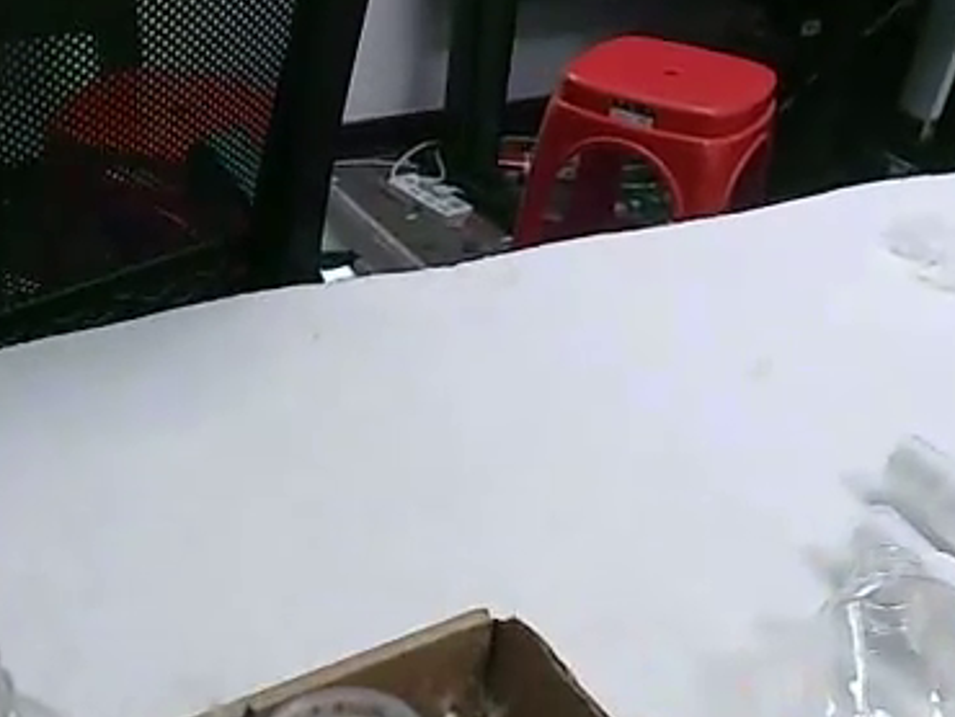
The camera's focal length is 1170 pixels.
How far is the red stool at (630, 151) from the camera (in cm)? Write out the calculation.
True size ≈ 31.0 cm
Edges: (541, 132), (761, 179)
Size in the image = sqrt((761 - 541)^2 + (179 - 132)^2) = 225 px
Depth = focal length * true size / size in the image = 1170 * 31.0 / 225 = 161.2 cm
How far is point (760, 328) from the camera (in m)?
0.396
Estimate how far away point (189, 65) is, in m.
0.444
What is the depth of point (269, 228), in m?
0.512
